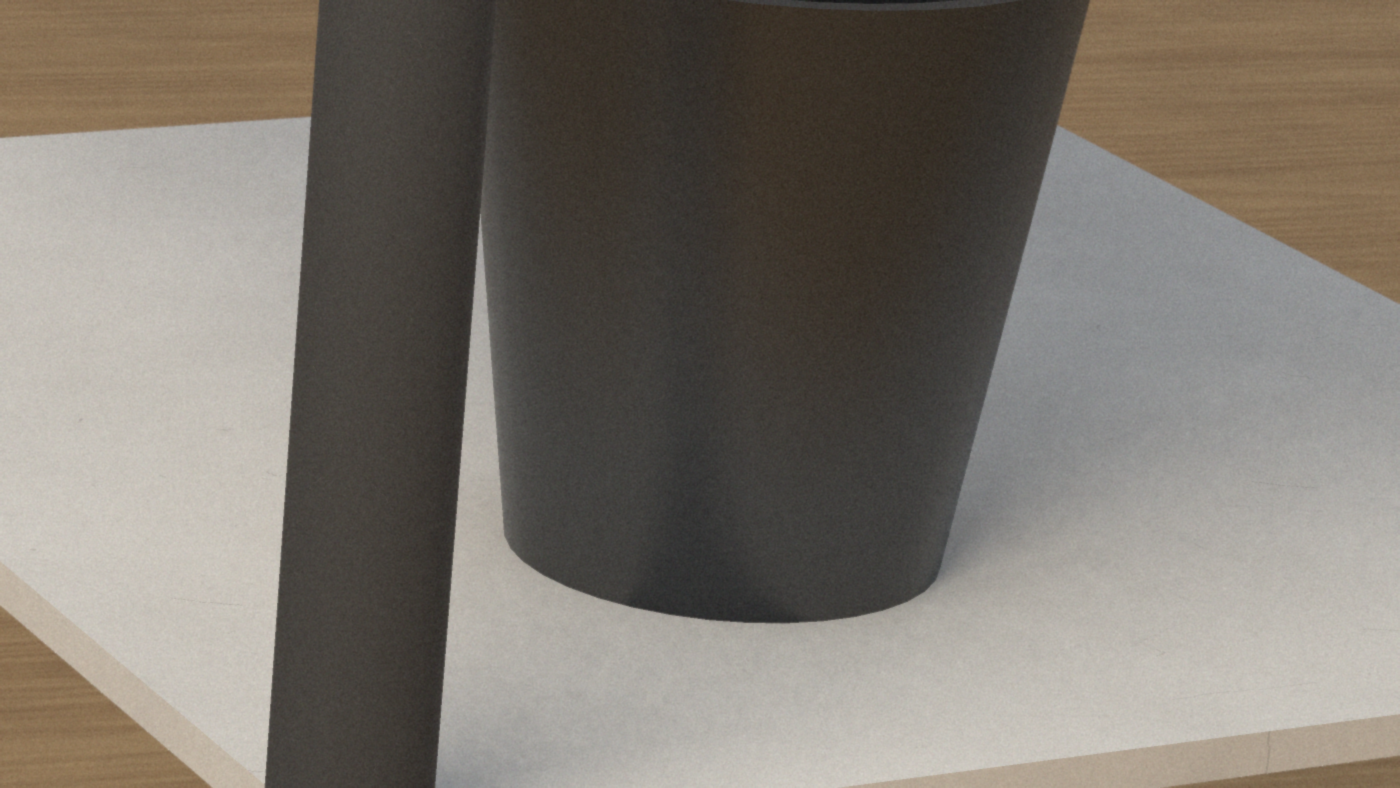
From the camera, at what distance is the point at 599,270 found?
0.77 m

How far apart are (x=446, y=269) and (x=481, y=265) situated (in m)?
0.24

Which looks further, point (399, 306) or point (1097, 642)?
point (1097, 642)

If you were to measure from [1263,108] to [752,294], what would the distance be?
138.3cm

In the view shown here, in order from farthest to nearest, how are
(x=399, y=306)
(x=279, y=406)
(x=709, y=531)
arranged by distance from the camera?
(x=279, y=406) > (x=709, y=531) > (x=399, y=306)

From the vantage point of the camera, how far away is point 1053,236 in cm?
95.7

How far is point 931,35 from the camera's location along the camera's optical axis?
0.76 m

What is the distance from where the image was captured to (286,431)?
2.757ft

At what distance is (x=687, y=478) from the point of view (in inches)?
30.62

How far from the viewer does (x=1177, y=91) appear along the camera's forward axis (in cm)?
214.5

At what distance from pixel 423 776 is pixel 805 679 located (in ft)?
0.28

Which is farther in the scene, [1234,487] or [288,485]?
[1234,487]

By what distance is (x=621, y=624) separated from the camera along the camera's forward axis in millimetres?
782

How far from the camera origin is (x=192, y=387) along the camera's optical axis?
2.803ft

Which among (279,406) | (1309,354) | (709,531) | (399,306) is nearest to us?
(399,306)

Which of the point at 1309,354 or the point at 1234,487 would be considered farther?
the point at 1309,354

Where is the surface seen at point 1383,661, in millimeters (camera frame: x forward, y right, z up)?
(793, 85, -33)

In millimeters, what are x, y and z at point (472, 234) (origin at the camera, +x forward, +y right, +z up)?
(679, -24, 17)

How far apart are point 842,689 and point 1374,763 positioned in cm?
81.1

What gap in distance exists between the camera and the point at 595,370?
30.58 inches

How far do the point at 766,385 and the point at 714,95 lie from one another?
39 mm

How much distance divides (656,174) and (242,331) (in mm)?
133

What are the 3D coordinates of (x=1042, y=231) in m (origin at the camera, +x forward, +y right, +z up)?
(0.959, 0.052, 0.025)
